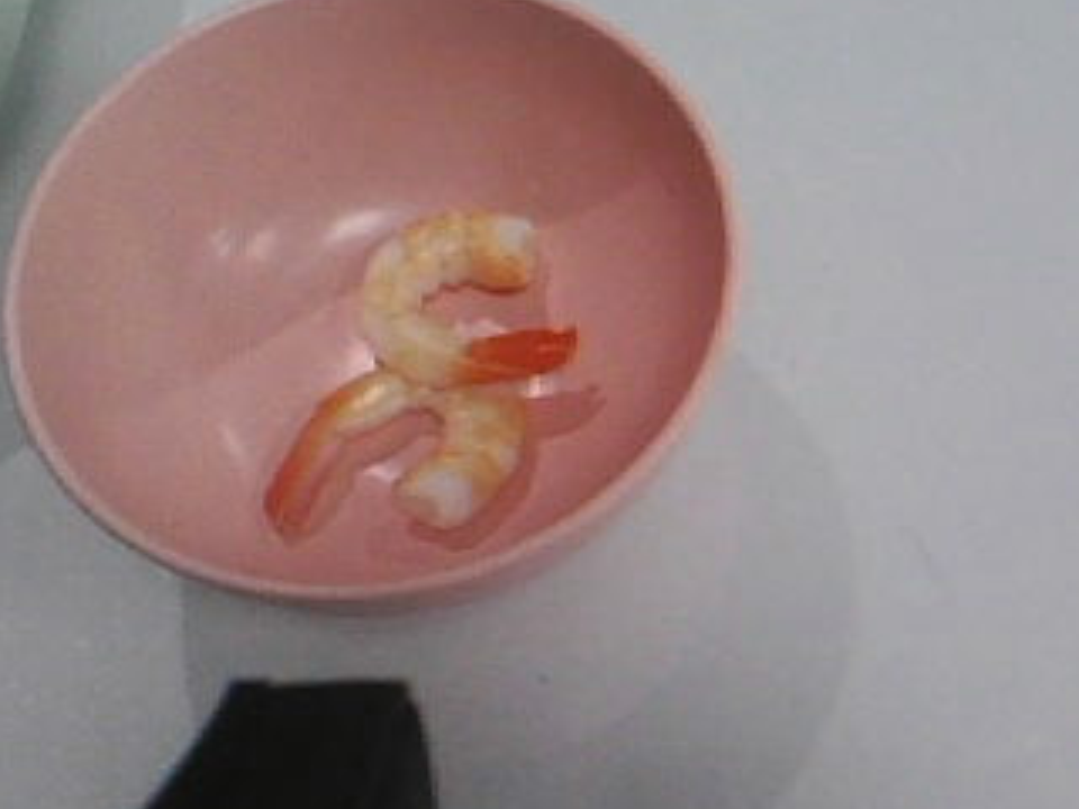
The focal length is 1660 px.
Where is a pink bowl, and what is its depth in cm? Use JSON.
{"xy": [207, 220], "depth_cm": 34.4}
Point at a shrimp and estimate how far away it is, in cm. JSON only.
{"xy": [453, 247], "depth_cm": 35.8}
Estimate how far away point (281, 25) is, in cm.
33.8
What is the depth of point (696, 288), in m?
0.324
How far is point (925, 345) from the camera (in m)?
0.367
